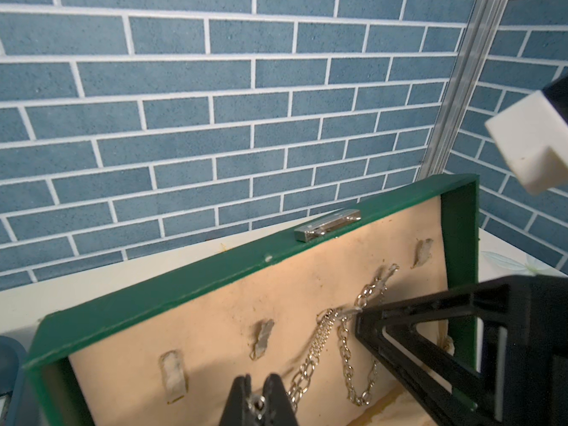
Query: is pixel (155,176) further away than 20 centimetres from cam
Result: Yes.
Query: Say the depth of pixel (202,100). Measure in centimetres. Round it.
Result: 38 centimetres.
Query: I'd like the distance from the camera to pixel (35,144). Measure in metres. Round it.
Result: 0.30 metres.
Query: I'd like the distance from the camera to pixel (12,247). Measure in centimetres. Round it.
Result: 33 centimetres.
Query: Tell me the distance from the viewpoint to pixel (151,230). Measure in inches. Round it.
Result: 17 inches.
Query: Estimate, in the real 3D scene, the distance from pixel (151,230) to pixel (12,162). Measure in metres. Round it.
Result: 0.18 metres.
